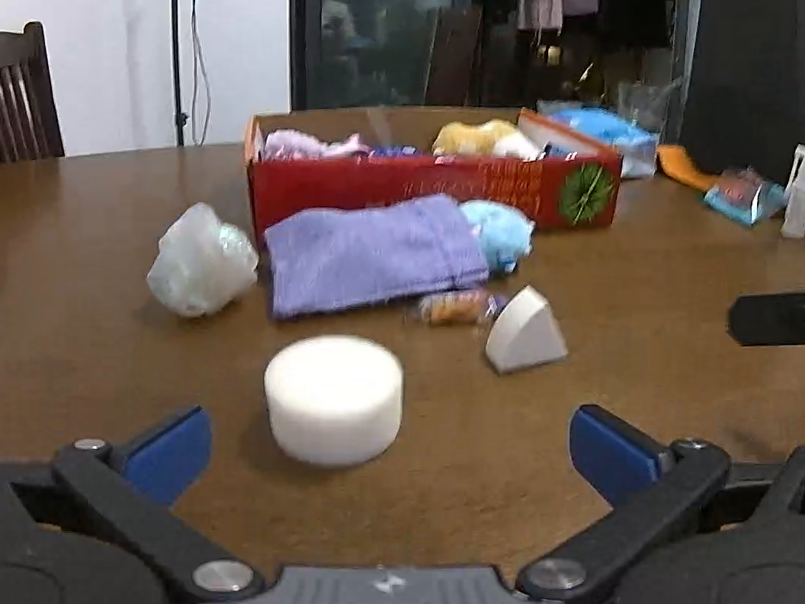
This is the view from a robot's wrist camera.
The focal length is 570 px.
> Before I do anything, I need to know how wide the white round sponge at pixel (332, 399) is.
5.7 cm.
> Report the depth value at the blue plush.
38.6 cm.
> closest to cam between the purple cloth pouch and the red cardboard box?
The purple cloth pouch.
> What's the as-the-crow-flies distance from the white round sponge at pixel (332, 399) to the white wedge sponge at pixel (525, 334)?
11.7 cm.
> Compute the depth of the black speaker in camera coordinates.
57.2 cm.
